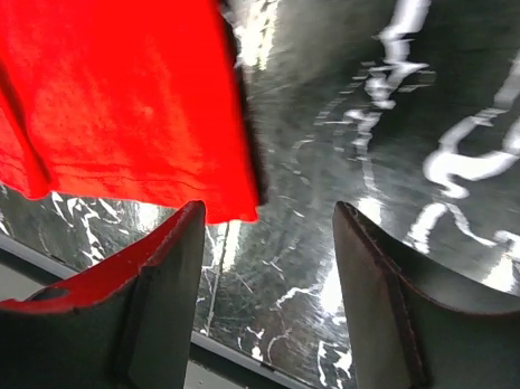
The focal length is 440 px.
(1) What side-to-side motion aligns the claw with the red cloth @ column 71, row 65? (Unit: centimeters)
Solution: left: 8.3
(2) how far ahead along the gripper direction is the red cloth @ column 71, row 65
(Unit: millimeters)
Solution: 66
